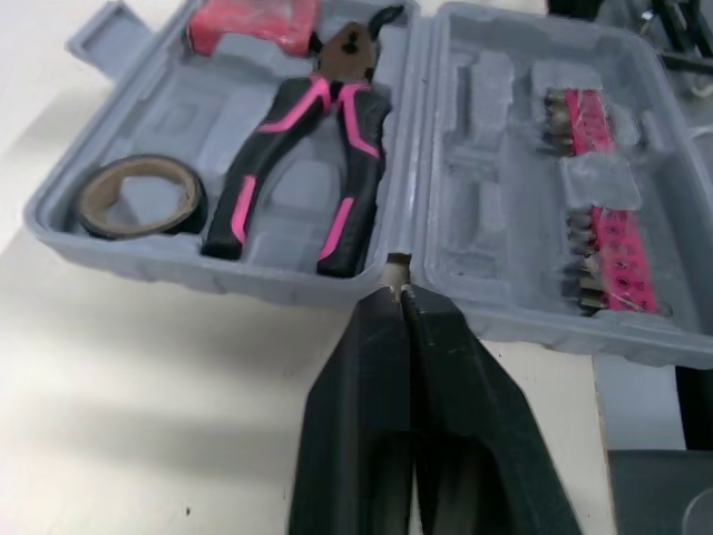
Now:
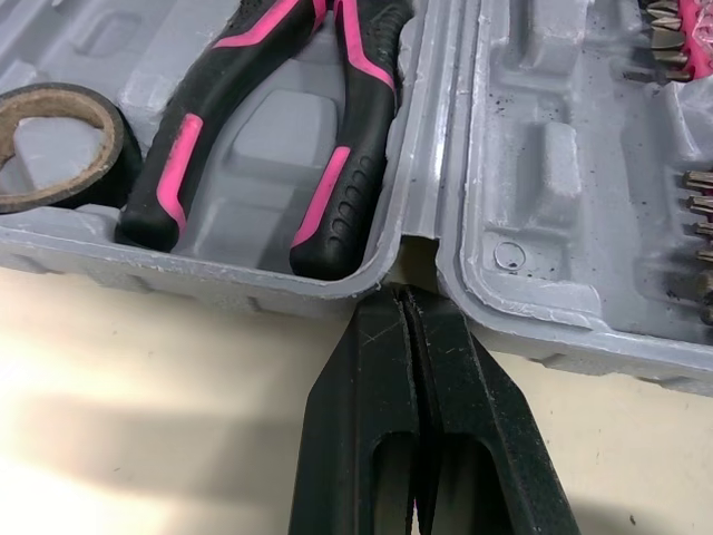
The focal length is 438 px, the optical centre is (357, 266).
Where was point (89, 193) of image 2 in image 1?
moved
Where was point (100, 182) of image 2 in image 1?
moved
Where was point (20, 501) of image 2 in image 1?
out of view
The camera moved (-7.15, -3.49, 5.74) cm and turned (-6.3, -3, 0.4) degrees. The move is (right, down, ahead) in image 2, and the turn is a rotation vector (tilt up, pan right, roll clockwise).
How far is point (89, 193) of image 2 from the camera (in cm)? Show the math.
In image 1: it moved, so can't triangulate
Depth ≈ 10.0 cm
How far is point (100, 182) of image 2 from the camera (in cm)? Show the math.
In image 1: it moved, so can't triangulate
Depth ≈ 10.1 cm
